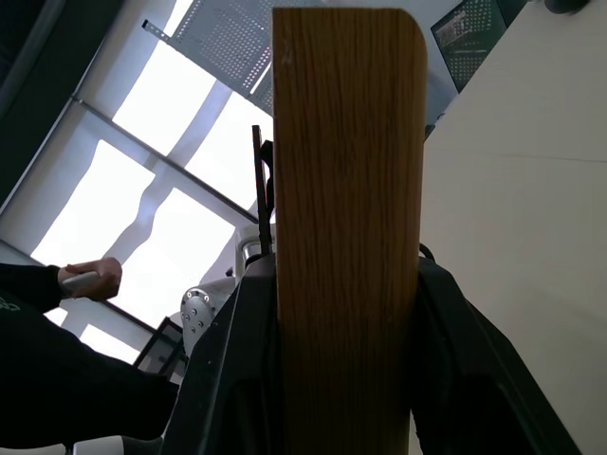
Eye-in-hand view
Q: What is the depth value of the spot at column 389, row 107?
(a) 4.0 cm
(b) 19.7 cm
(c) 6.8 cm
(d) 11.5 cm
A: c
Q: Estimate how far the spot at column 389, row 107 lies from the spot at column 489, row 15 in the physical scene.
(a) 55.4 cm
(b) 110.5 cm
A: b
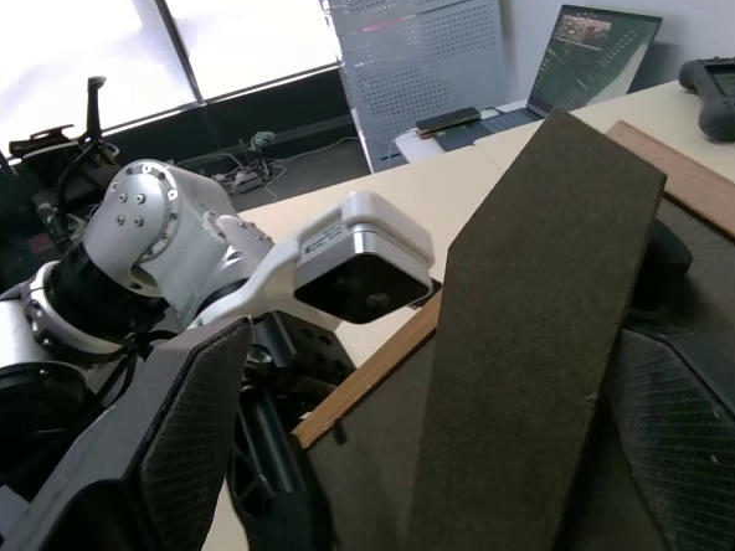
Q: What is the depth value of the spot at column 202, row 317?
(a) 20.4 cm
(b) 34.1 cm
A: a
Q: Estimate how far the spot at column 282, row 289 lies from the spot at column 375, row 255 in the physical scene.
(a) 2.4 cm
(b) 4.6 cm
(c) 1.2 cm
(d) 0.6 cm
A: b
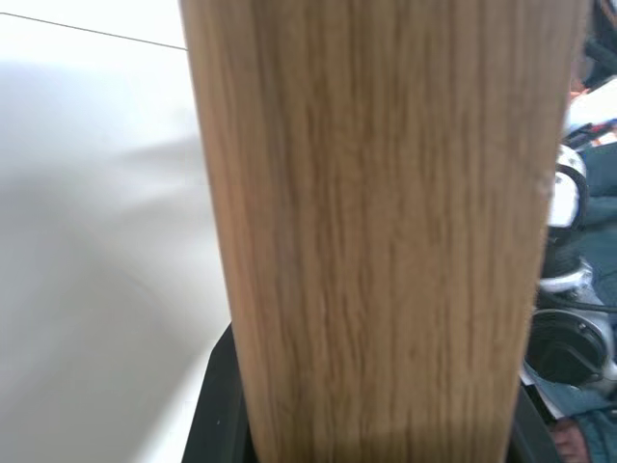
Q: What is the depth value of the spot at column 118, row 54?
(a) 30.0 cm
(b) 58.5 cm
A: a
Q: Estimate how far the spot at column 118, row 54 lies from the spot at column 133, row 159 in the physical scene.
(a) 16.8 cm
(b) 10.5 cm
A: b
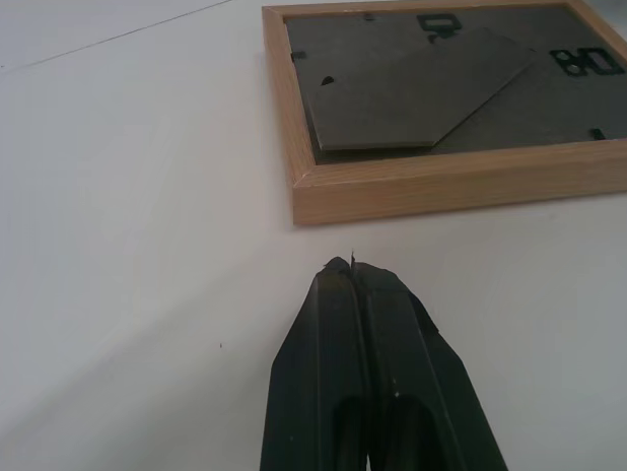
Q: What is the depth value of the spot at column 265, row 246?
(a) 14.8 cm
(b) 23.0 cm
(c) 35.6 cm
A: a
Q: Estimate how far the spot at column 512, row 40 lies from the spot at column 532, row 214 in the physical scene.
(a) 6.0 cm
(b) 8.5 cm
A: b
